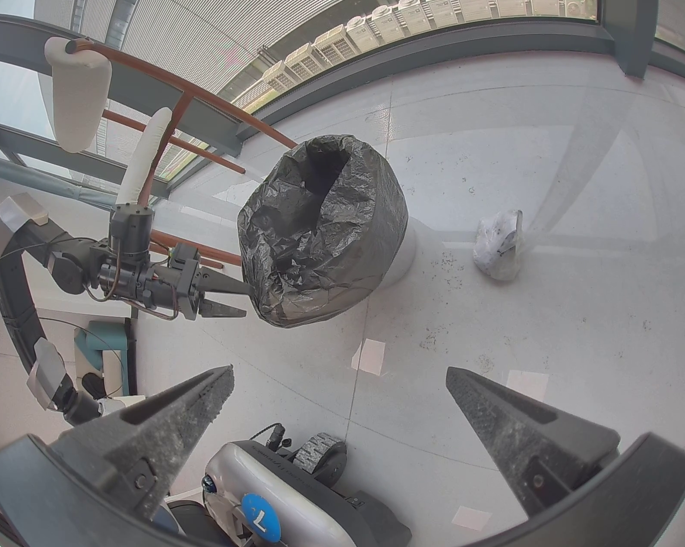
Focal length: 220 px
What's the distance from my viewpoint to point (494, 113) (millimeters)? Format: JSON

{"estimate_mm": 353}

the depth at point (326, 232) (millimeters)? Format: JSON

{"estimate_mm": 269}

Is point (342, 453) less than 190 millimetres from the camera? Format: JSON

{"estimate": false}

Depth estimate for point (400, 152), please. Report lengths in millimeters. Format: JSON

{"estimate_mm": 474}

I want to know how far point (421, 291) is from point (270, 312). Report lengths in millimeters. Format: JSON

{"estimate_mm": 286}

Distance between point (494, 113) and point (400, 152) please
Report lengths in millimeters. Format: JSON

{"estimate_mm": 233}

